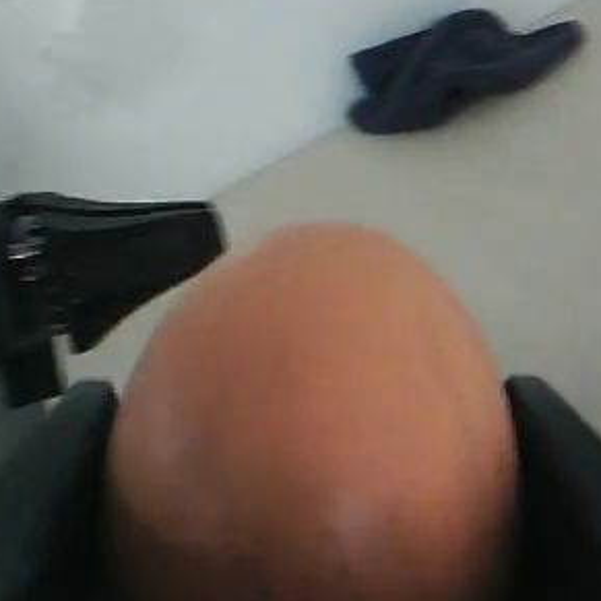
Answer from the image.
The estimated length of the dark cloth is 21 cm.
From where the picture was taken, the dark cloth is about 84 cm away.
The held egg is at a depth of 9 cm.
